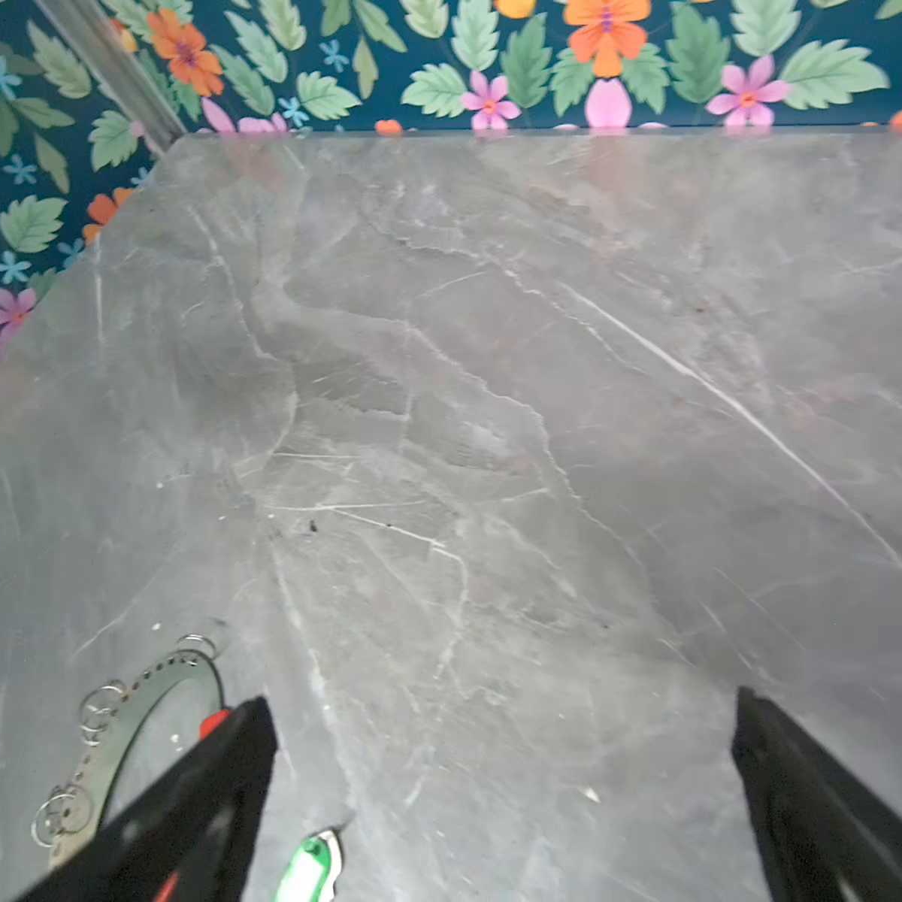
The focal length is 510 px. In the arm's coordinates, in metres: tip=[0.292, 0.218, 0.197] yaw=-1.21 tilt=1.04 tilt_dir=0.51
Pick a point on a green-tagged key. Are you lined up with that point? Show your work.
Green-tagged key: pixel (316, 862)
Going straight down, the gripper lands at: (589, 751)
Gap right in the image ≈ -0.138 m
Gap up in the image ≈ -0.043 m
Image right, in the arm's axes = (cos(yaw), sin(yaw)) = (cos(-1.21), sin(-1.21)) = (0.353, -0.936)
Image up, in the arm's axes = (-sin(yaw), cos(yaw)) = (0.936, 0.353)
Move = gap right * image right + gap up * image up = -0.138 * (0.353, -0.936) + (-0.043) * (0.936, 0.353) = (-0.089, 0.114) m
Goal = tip + move = (0.292, 0.218) + (-0.089, 0.114) = (0.203, 0.332) m
Length of the move = sqrt((-0.089)^2 + 0.114^2) = 0.145 m
Lined up (within 0.02 m)? 0.145 >= 0.02, so no
